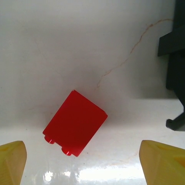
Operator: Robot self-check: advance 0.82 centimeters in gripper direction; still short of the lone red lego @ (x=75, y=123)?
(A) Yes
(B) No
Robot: A
